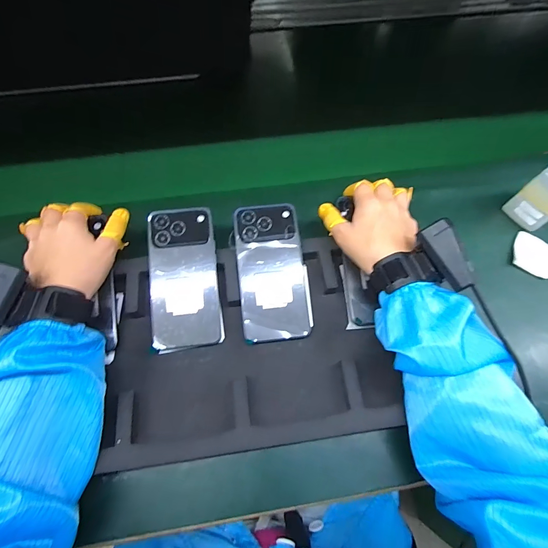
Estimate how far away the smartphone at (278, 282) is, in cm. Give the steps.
Edge pixels: (264, 205), (279, 341)
Actual size parallel to the image plane ≈ 15.8 cm
Size in the image = √((279 − 264)² + (341 − 205)²) = 137 px
Focal length ≈ 320 px
Depth = focal length × actual size ÷ size in the image = 320 × 15.8 ÷ 137 = 36.9 cm
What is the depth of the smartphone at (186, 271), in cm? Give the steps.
Edge pixels: (175, 209), (188, 348)
Actual size parallel to the image plane ≈ 16.2 cm
Size in the image = √((188 − 175)² + (348 − 209)²) = 140 px
Depth = focal length × actual size ÷ size in the image = 320 × 16.2 ÷ 140 = 37.0 cm
